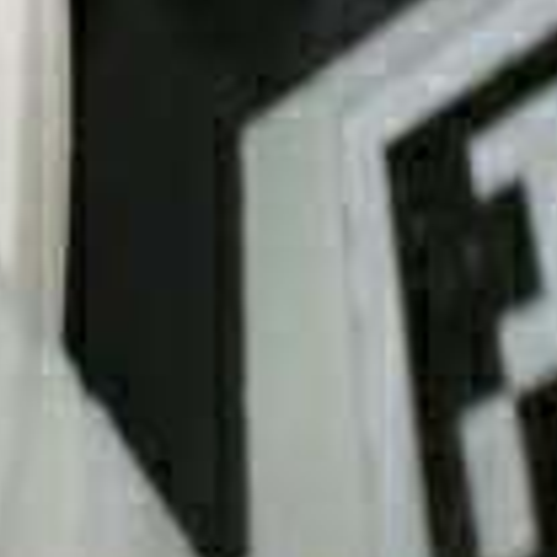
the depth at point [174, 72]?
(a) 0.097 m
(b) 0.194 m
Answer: b
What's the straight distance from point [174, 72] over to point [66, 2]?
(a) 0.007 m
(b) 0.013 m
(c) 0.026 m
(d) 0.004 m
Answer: c
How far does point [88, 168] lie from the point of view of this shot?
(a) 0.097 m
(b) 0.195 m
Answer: b
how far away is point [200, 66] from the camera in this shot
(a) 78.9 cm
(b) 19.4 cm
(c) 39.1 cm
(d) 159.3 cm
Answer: b
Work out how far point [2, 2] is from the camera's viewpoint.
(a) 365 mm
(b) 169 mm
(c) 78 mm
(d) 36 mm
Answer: b
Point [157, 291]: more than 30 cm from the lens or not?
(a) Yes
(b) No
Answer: b
